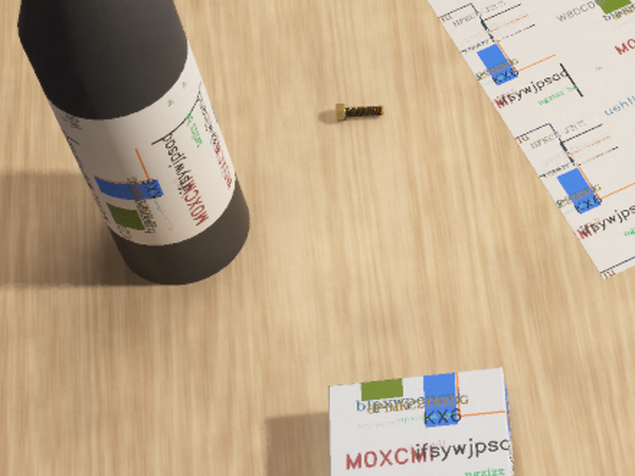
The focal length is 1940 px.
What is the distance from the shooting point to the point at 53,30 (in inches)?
35.86

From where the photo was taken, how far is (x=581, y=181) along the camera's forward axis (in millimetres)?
1061

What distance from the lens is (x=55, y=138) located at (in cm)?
114.5

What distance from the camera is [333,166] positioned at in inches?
43.20

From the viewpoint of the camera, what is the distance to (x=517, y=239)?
104.7 cm

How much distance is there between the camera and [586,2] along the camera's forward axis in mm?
1132

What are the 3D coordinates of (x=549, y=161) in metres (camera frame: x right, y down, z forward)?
(0.129, -0.042, 1.072)

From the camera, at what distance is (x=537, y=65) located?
1.112 meters

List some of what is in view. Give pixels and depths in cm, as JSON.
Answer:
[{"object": "bottle", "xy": [118, 74], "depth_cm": 92.3}, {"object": "bolt", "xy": [357, 111], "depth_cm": 110.8}, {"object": "box", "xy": [421, 462], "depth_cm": 94.7}]

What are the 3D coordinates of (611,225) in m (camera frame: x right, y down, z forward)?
(0.159, -0.007, 1.041)

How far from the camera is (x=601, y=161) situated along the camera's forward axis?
1.066 meters
